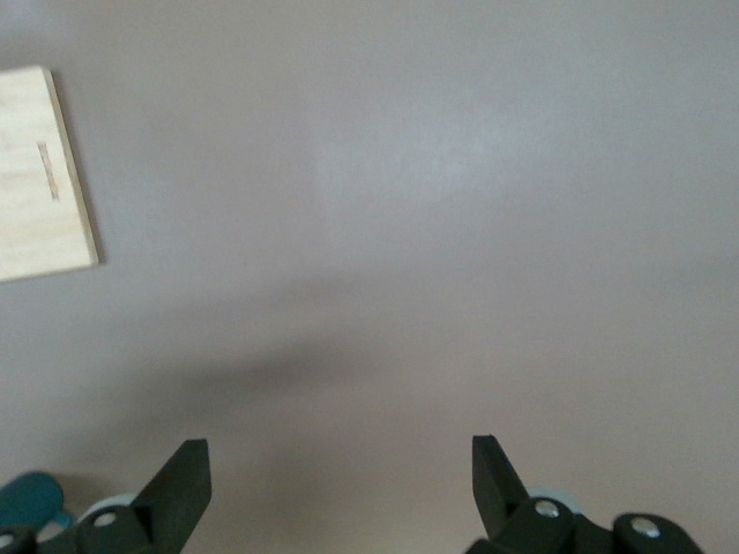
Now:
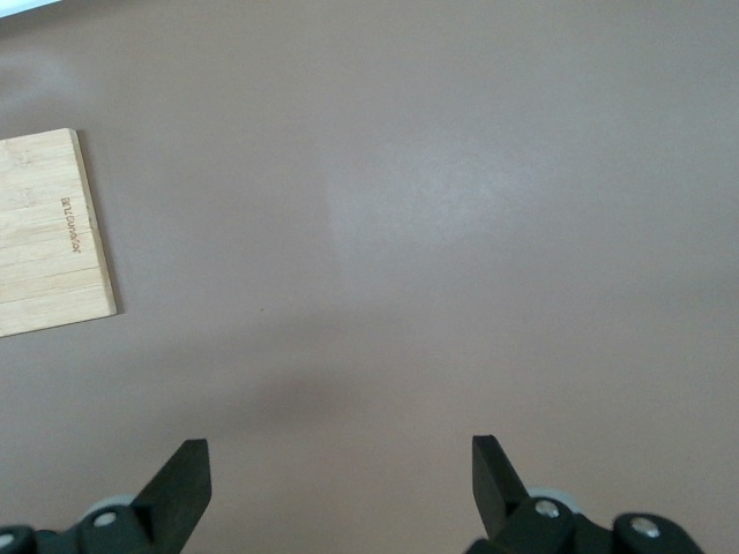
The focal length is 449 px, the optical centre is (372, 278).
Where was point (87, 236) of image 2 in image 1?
[65, 183]
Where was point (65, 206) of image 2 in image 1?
[41, 150]
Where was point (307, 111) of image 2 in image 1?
[293, 55]
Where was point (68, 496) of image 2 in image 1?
[57, 442]
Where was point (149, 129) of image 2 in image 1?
[127, 72]
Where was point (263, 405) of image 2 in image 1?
[247, 359]
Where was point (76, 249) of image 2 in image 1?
[55, 197]
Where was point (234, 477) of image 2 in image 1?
[219, 428]
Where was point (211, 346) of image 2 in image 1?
[195, 299]
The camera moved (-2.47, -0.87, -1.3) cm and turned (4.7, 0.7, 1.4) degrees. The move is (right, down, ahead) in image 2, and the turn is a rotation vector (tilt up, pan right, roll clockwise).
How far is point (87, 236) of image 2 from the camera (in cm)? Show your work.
Same point in image 1: (65, 183)
Lens distortion: small
Corrected for the turn = (65, 183) rotated by (-4.7, -0.7, -1.4) degrees = (59, 228)
Parallax in x = 59 − 87 = -28 px
Pixels from centre = 59 − 372 = -313 px
Depth = (focal length × move right − pixels from centre × move ahead) ÷ parallax = (449 × (-2.47) − (-313) × (-1.3)) ÷ (-28) = (-1109.03 − 406.9) ÷ (-28) = -1515.93 ÷ (-28) = 54.1 cm
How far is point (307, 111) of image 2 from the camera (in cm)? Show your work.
Same point in image 1: (293, 55)
Lens distortion: small
Corrected for the turn = (293, 55) rotated by (-4.7, -0.7, -1.4) degrees = (285, 101)
Parallax in x = 285 − 307 = -22 px
Pixels from centre = 285 − 372 = -87 px
Depth = (focal length × move right − pixels from centre × move ahead) ÷ parallax = (449 × (-2.47) − (-87) × (-1.3)) ÷ (-22) = (-1109.03 − 113.1) ÷ (-22) = -1222.13 ÷ (-22) = 55.6 cm
